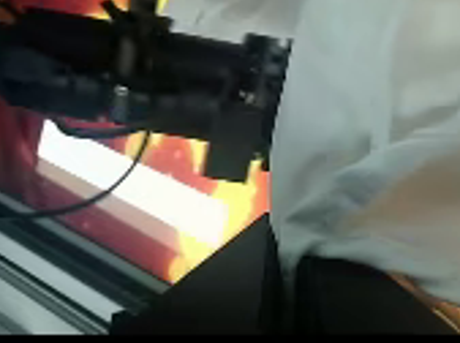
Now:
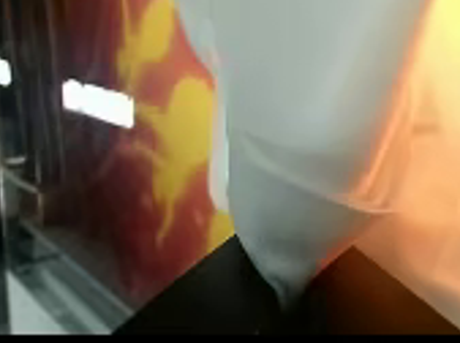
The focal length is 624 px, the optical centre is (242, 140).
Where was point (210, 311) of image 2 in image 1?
on the gripper
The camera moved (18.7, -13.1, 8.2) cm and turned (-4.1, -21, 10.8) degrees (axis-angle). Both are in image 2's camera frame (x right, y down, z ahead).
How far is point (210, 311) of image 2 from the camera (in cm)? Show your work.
Match in image 1: it moves with the camera, so can't triangulate
Depth by eye ≈ 10.7 cm
